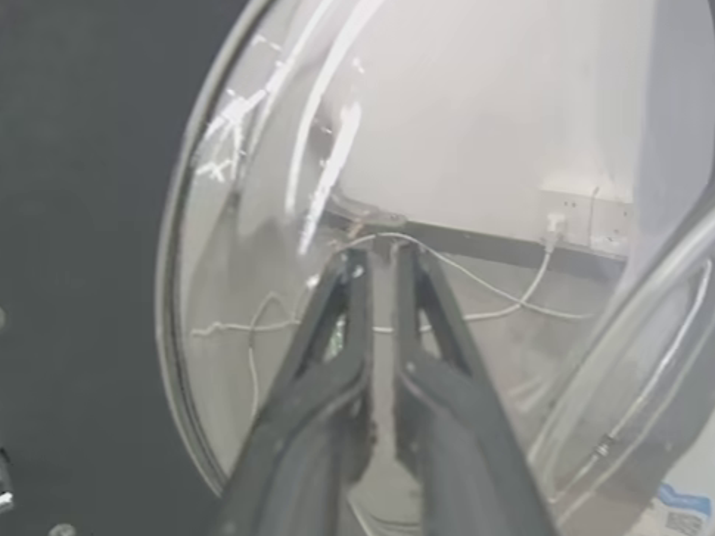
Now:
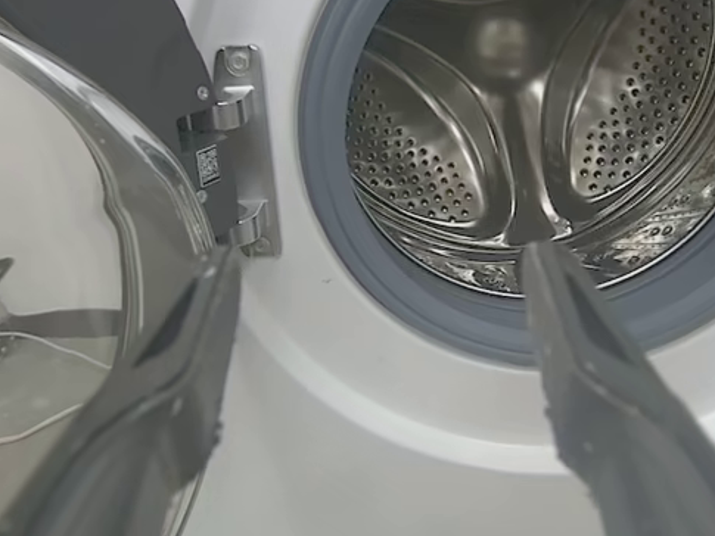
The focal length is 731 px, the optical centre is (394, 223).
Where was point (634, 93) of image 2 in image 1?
out of view
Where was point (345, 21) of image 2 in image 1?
out of view
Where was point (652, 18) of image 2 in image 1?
out of view
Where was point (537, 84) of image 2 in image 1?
out of view
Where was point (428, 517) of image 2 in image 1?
out of view
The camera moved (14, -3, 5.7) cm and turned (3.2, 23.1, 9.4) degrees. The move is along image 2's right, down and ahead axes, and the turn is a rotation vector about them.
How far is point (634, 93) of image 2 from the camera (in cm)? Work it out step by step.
In image 1: out of view, so can't triangulate
Estimated depth ~ 81.1 cm
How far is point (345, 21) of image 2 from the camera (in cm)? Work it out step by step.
In image 1: out of view, so can't triangulate
Estimated depth ~ 43.6 cm
